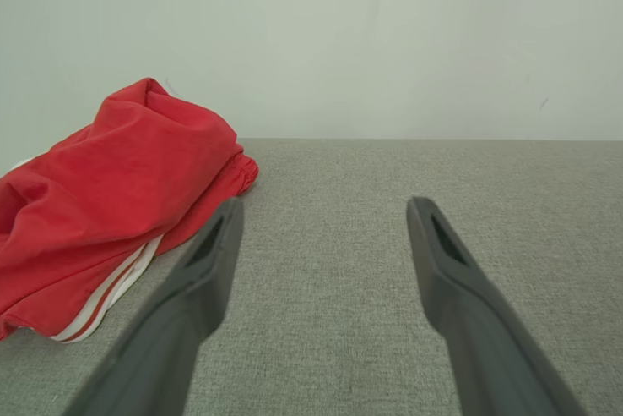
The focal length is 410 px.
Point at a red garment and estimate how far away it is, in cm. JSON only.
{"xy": [47, 246], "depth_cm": 21.6}
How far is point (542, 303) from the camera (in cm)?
23.0
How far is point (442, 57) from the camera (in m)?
0.58
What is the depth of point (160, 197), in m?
0.26
